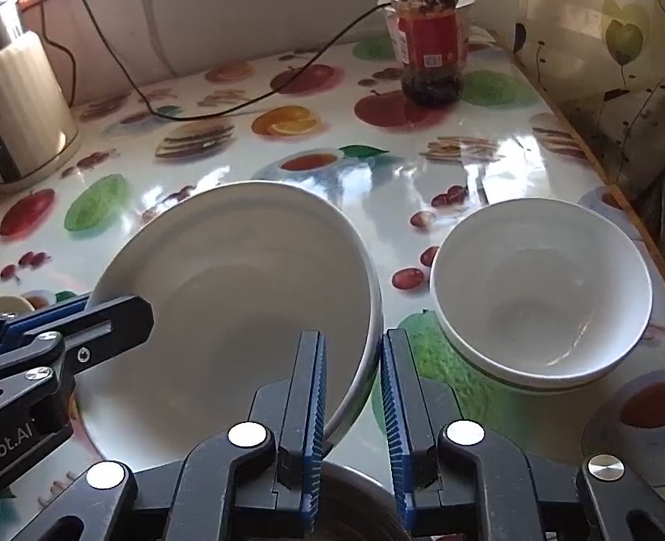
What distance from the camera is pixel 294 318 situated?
0.508 ft

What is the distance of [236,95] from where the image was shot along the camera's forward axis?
0.551 m

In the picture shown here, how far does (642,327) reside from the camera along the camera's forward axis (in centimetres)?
17.2

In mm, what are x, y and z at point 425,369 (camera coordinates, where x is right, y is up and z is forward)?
(51, -55, 249)

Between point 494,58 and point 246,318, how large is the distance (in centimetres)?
49.4

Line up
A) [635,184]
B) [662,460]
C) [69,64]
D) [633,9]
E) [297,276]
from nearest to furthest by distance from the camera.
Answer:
[297,276], [662,460], [633,9], [635,184], [69,64]

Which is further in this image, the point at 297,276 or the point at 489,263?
the point at 489,263

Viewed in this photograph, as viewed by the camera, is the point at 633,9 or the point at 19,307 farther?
the point at 633,9

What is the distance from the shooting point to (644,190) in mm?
454

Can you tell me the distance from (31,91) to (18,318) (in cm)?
46.8

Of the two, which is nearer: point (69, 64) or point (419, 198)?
point (419, 198)

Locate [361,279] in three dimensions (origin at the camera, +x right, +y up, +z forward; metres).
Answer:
(0.008, -0.003, 0.135)

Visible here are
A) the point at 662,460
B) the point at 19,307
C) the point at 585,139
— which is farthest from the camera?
the point at 585,139

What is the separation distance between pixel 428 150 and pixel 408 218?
0.296 ft

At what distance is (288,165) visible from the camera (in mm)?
413

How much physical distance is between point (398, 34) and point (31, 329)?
416 mm

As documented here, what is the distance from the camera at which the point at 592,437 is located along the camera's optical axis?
0.656ft

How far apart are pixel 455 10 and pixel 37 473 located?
51.7cm

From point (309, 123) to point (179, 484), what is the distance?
436mm

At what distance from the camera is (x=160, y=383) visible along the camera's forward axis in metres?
0.154

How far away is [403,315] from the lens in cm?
27.9

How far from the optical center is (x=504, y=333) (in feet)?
0.820

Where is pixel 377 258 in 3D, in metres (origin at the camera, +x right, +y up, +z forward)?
(0.031, 0.008, 0.316)
